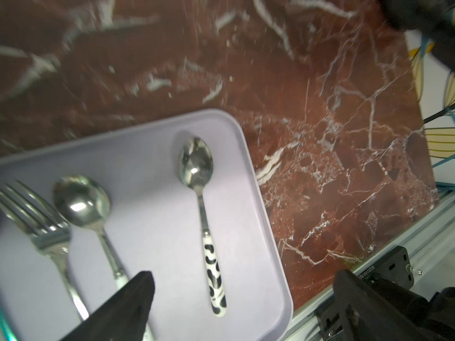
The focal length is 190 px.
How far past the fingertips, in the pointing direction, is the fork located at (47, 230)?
0.064 meters
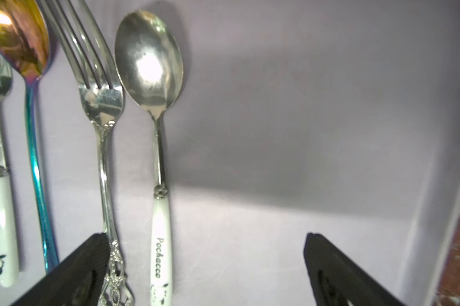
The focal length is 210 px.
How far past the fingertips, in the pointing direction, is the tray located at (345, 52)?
0.052 meters
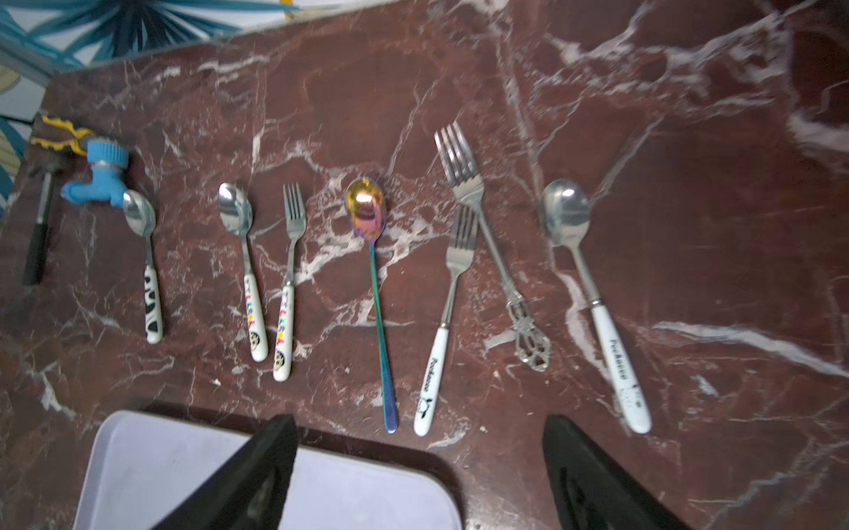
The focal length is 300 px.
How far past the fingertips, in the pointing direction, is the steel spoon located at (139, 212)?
0.279 meters
